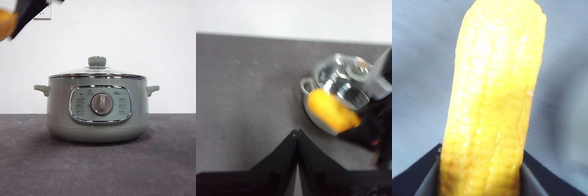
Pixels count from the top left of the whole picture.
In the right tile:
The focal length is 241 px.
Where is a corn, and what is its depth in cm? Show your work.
Pixel: (491, 109)
Opposite edges: (449, 107), (528, 119)
Span in pixels = √((528 − 449)² + (119 − 107)²) = 80 px
True span ≈ 3.3 cm
Distance = focal length × true span ÷ span in pixels = 241 × 3.3 ÷ 80 = 9.9 cm
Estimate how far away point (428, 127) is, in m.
0.32
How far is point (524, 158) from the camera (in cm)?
10.9
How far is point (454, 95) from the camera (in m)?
0.10
